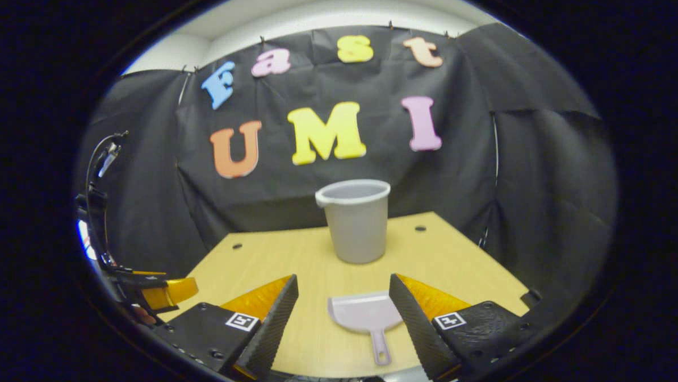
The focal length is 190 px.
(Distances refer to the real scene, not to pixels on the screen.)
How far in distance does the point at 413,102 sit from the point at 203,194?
39.23 inches

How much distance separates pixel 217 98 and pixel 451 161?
3.548ft

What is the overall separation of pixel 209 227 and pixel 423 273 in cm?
87.5

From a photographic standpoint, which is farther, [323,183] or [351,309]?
[323,183]

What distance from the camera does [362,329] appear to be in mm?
215

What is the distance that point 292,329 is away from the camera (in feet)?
0.741

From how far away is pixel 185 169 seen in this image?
2.107 ft

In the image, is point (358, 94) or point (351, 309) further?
point (358, 94)

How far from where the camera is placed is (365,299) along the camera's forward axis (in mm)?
280

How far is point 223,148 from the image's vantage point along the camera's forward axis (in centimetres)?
67.6

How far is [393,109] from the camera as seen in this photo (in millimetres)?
653

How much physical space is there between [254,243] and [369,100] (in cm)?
71.1

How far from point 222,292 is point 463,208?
0.930 m

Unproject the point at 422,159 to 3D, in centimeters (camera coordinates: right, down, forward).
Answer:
(32.1, -14.6, 66.4)

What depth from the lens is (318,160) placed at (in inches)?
27.73

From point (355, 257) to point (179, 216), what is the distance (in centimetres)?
83.5

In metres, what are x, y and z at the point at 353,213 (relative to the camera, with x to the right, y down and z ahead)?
(0.029, 0.049, 0.364)

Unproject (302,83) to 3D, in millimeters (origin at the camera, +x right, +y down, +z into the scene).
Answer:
(-147, -508, 642)

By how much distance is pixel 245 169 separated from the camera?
2.305 feet

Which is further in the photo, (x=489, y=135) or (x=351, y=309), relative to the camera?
(x=489, y=135)

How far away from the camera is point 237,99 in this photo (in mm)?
655
